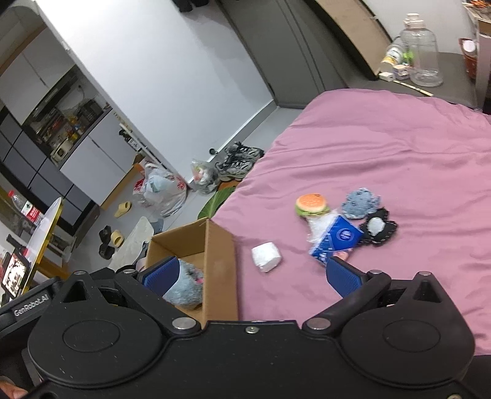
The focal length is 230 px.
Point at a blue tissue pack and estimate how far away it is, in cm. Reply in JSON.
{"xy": [336, 239], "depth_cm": 29.6}
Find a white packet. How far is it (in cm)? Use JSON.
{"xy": [266, 256], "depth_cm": 35.8}
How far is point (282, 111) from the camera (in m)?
1.55
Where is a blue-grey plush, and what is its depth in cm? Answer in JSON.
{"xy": [361, 204], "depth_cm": 33.4}
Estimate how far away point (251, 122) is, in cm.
153.3
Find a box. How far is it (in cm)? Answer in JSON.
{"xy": [221, 245], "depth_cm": 37.3}
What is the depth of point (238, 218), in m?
0.47
